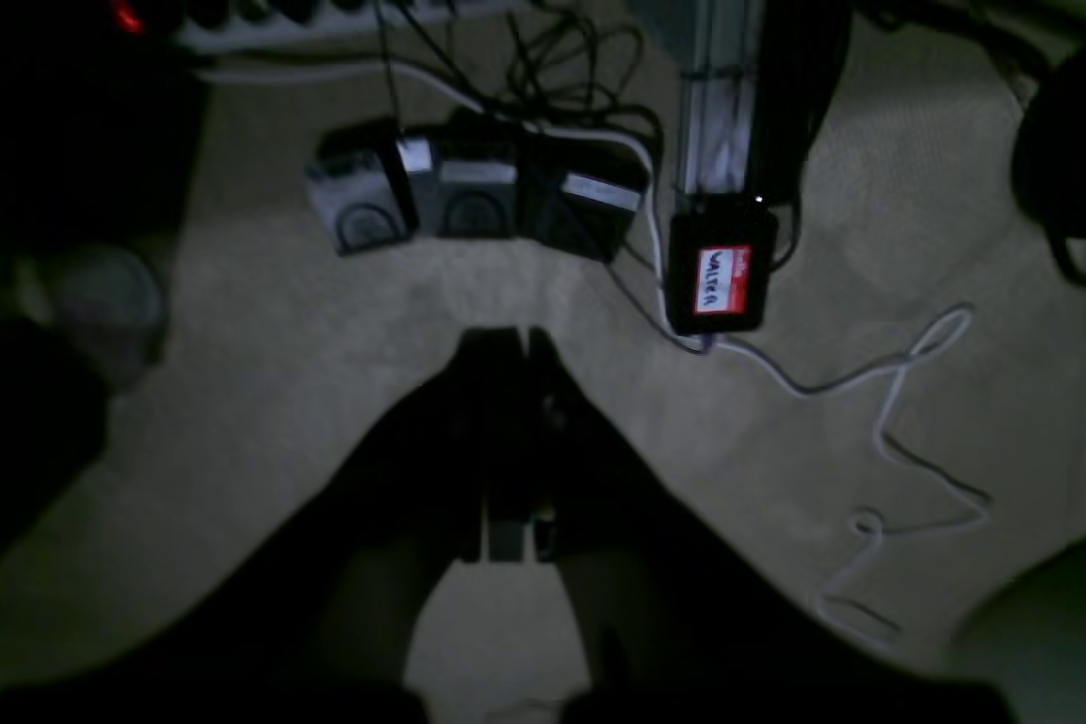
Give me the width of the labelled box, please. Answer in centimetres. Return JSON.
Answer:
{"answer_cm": 10.5}
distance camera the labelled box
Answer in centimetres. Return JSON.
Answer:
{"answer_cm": 58.5}
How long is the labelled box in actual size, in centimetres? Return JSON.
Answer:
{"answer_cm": 15.3}
